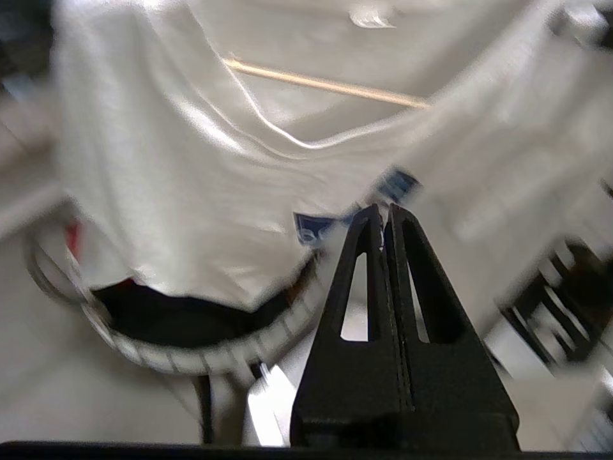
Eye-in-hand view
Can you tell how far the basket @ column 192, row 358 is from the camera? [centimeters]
64cm

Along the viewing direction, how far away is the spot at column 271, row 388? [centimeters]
69cm

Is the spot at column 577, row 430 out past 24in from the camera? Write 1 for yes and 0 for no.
0

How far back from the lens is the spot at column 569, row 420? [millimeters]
282mm

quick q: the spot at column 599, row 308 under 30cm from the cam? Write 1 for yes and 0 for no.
0

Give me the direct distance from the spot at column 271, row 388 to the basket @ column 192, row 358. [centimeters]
14cm

